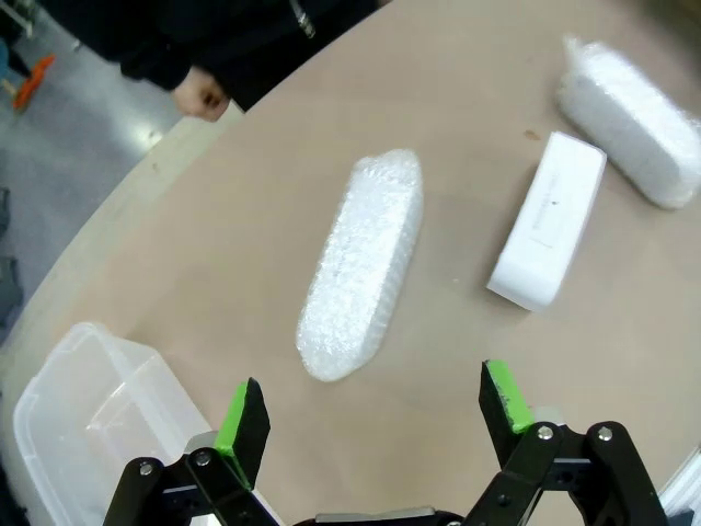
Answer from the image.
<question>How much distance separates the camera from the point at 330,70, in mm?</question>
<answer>402 millimetres.</answer>
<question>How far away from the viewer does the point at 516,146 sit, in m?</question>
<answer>0.344 metres.</answer>
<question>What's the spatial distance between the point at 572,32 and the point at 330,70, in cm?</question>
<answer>29.1 centimetres.</answer>
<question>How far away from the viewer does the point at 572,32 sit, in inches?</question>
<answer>13.9 inches.</answer>
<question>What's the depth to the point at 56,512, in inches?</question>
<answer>10.5 inches.</answer>
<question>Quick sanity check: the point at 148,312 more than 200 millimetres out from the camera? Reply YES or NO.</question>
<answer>YES.</answer>
